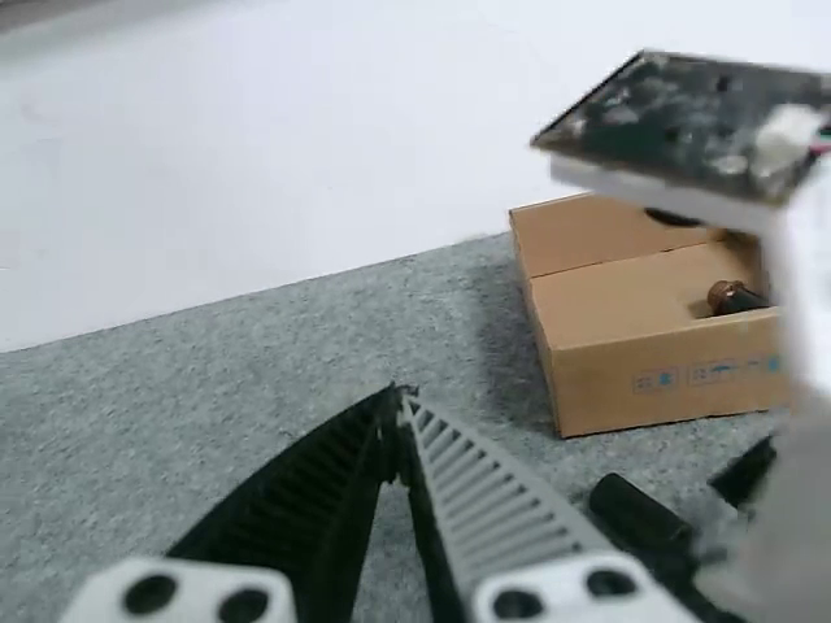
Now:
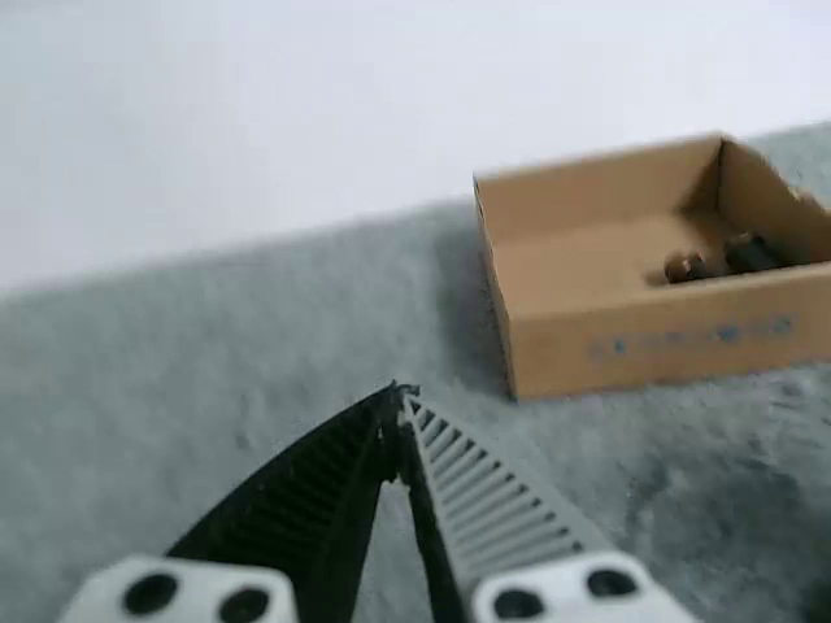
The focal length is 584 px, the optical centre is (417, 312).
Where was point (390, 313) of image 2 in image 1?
[431, 349]
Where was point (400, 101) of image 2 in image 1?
[437, 143]
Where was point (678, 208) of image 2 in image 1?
[720, 237]
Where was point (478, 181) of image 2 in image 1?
[513, 213]
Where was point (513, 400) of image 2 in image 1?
[560, 438]
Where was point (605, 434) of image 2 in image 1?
[655, 469]
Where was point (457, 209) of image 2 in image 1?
[495, 245]
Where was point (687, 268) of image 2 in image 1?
[731, 298]
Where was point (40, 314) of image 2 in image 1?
[97, 356]
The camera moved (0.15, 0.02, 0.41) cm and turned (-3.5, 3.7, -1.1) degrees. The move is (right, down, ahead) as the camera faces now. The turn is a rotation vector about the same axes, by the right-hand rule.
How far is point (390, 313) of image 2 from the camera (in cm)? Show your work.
Match in image 1: (431, 349)
Lens distortion: small
Without the rotation = (431, 349) rotated by (3.5, -3.7, 1.1) degrees = (393, 313)
Disparity in x = 393 - 390 = 3 px, too small to triangulate
Depth by eye ≈ 34.5 cm
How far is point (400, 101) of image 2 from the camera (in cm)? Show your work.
Match in image 1: (437, 143)
Lens distortion: small
Without the rotation = (437, 143) rotated by (3.5, -3.7, 1.1) degrees = (403, 104)
Disparity in x = 403 - 400 = 3 px, too small to triangulate
Depth by eye ≈ 40.4 cm
